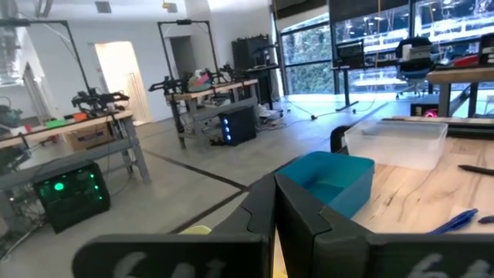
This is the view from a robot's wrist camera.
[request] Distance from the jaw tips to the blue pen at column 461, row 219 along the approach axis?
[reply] About 18.6 centimeters along the axis.
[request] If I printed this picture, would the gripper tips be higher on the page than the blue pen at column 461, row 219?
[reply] Yes.
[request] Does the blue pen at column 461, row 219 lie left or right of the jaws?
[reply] Right!
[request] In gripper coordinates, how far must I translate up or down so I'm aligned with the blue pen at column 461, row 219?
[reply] You'd move 16.1 centimeters down.
